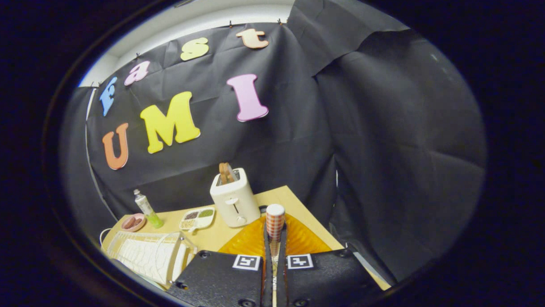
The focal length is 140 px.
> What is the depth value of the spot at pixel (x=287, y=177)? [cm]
Estimated at 76.6 centimeters.
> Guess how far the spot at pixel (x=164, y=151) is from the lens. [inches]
Approximately 22.8 inches.
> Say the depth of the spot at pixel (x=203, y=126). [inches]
It's 24.7 inches away.
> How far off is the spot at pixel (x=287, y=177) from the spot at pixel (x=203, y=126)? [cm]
Best guess: 53.1 centimeters.
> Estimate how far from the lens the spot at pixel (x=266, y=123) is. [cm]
Somewhere near 70.3 centimeters.
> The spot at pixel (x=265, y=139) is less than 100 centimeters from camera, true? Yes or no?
yes
